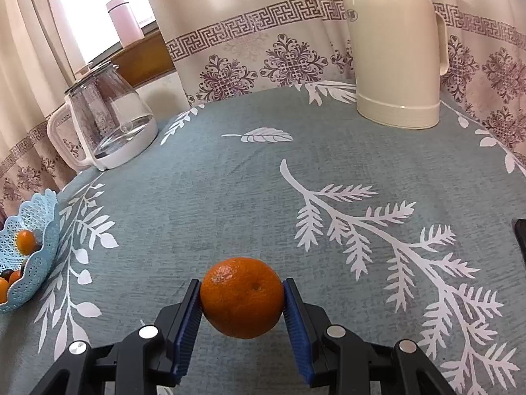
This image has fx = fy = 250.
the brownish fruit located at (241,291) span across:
3.7 centimetres
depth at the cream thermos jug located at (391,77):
20.6 centimetres
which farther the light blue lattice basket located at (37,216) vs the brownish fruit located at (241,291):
The light blue lattice basket
